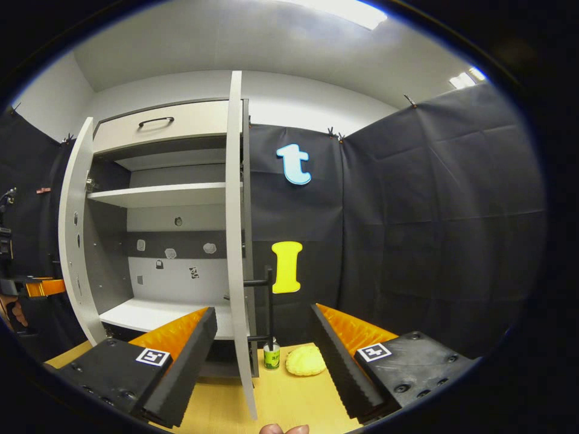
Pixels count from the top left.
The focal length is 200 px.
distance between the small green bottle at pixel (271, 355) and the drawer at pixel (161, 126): 39.5 in
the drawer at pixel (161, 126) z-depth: 16.6 in
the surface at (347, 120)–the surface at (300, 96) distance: 18.6 in
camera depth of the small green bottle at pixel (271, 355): 22.8 in
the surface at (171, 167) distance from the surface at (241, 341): 31.6 in
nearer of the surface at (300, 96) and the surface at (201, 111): The surface at (201, 111)
